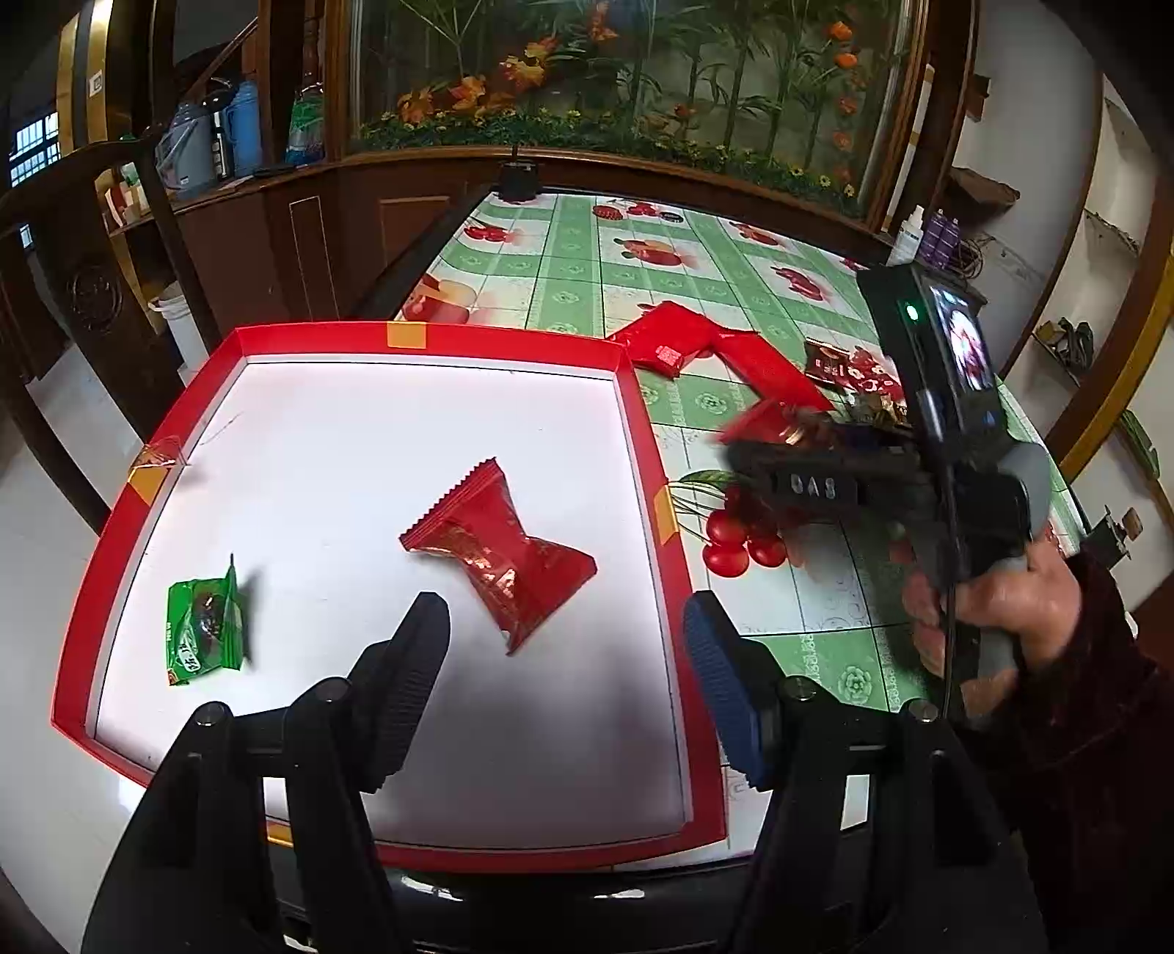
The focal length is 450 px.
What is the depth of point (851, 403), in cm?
31.8
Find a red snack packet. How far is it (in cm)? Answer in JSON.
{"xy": [507, 557], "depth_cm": 15.6}
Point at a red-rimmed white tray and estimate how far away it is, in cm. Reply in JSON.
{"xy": [440, 336], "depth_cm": 25.5}
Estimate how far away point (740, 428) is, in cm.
25.9
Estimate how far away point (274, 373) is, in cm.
24.2
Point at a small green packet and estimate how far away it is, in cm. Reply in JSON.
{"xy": [201, 624], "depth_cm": 11.8}
